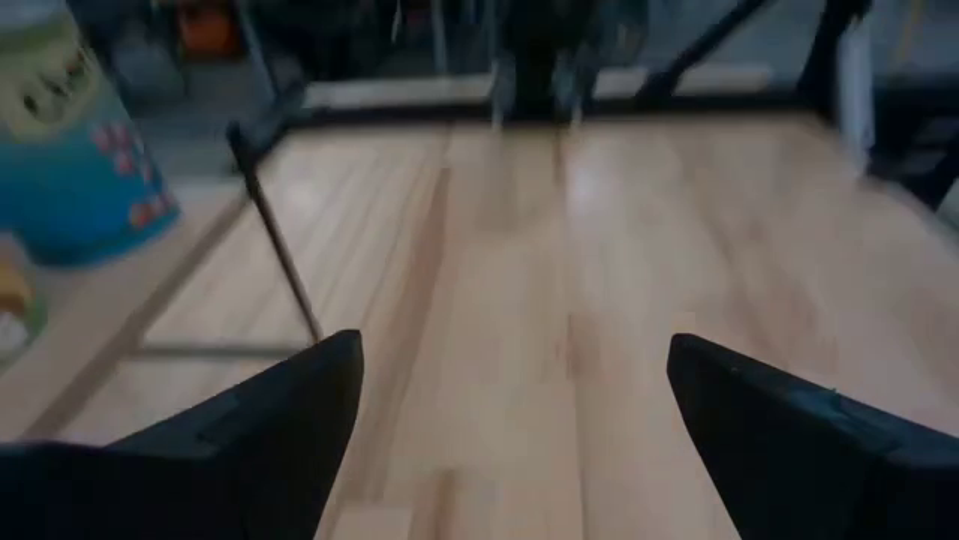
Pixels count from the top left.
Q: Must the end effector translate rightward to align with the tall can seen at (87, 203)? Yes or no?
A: No.
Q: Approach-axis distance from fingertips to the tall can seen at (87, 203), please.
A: About 4.1 in.
